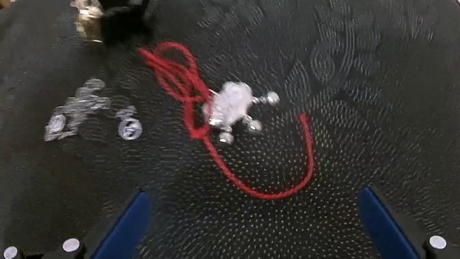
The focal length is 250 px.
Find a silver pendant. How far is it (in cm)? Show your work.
Position in the image: (234, 109)
Edge pixels: (206, 122), (274, 92)
Apparent size = √((274 - 206)² + (122 - 92)²) = 74 px
Real size ≈ 4.4 cm
Depth = focal length · real size / apparent size = 250 · 4.4 / 74 = 14.9 cm
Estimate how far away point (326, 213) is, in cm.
12.2
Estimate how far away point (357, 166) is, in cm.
13.3
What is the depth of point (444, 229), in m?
0.11
